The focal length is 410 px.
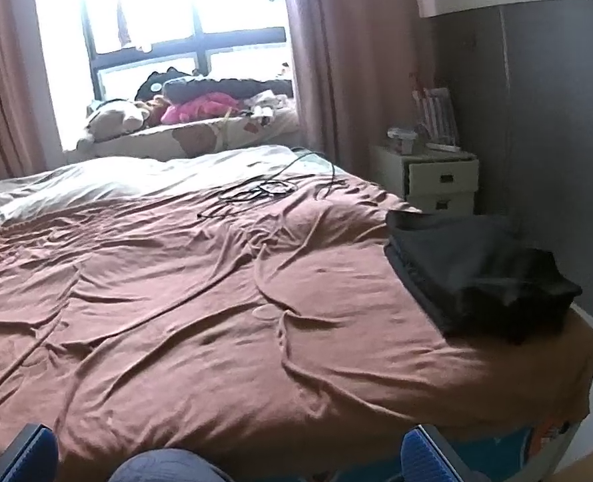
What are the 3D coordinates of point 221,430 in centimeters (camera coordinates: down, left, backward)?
(16.4, 6.2, -33.8)

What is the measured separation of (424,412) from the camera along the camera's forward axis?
36.8cm

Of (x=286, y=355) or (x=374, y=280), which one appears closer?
(x=286, y=355)

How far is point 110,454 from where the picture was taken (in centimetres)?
31.3

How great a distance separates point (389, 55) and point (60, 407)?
2.290 meters

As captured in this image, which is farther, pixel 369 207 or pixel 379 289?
pixel 369 207

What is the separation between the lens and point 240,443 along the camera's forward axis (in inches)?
13.18

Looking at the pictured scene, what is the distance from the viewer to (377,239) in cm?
75.9

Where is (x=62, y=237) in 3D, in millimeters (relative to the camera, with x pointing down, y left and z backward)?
(-22, 543, -892)

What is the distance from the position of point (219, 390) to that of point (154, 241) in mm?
440

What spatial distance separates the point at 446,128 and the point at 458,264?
6.148 ft

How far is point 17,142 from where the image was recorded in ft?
5.400

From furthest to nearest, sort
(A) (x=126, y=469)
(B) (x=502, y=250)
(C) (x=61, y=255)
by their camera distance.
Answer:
(C) (x=61, y=255), (B) (x=502, y=250), (A) (x=126, y=469)

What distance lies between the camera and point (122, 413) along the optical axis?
0.357 m

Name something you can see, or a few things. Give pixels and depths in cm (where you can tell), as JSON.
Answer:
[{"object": "black cable", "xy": [255, 190]}, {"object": "brown-sheeted bed", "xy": [135, 327], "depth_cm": 50.5}, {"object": "white nightstand", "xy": [435, 180]}]

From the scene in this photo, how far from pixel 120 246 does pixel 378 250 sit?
1.574 feet

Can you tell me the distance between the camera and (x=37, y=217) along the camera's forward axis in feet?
3.252

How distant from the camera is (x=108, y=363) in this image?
43.3cm
